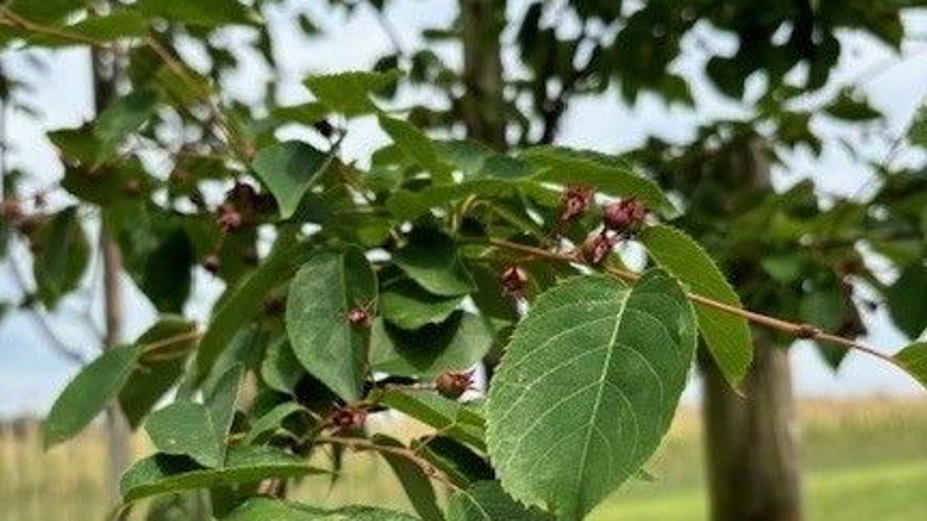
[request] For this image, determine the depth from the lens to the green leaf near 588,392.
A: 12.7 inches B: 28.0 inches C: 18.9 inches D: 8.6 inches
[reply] C
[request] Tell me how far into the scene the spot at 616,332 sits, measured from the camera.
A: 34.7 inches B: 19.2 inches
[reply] B
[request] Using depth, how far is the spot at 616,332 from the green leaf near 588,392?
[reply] 0.8 inches
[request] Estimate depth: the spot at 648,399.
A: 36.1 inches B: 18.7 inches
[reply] B
